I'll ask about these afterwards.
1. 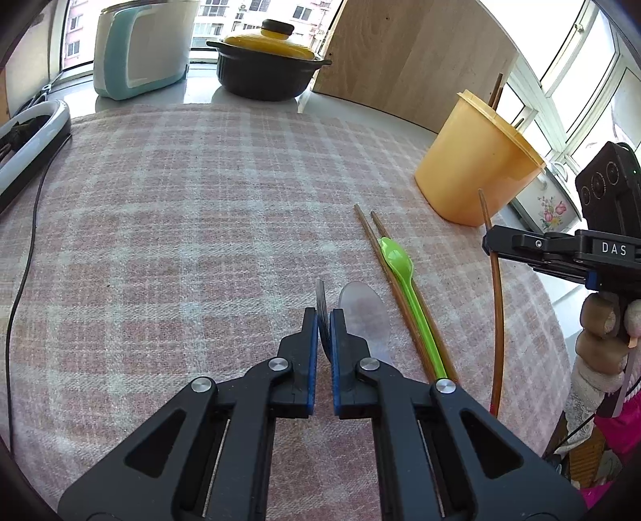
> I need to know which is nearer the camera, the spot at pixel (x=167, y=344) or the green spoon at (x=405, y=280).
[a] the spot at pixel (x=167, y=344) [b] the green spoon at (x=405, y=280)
a
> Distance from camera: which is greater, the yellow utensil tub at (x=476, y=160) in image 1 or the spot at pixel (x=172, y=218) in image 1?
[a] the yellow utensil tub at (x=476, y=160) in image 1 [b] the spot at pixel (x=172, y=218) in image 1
a
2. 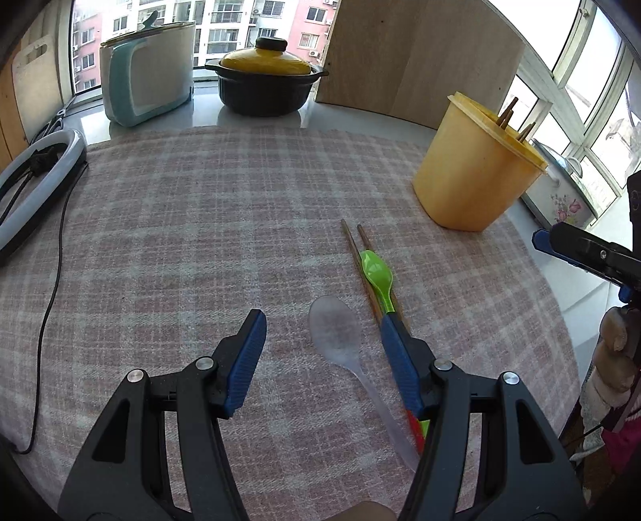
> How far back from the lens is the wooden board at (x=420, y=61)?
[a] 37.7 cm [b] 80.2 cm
a
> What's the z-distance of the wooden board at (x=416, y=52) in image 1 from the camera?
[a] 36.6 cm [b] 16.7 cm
a
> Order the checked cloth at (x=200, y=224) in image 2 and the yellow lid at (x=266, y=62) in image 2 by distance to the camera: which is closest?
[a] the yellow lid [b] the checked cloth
b
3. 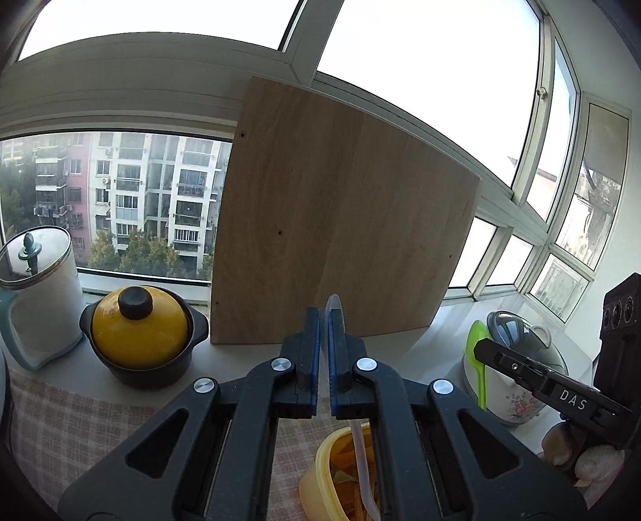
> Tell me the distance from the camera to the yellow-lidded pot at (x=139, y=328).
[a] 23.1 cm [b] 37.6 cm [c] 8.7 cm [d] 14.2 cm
a
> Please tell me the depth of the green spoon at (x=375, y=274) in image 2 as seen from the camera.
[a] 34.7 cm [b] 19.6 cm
b
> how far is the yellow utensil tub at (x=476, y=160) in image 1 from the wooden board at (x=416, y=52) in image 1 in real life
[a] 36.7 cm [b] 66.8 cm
a
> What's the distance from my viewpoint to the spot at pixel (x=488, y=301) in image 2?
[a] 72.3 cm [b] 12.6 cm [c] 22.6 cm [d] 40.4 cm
c
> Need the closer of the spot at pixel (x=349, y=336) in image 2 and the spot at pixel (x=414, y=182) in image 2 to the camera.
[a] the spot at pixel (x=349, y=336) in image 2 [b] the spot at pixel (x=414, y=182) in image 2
a
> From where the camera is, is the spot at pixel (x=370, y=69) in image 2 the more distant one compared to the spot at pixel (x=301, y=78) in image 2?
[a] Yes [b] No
a
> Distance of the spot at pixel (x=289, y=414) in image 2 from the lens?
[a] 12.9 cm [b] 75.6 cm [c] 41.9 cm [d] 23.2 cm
a
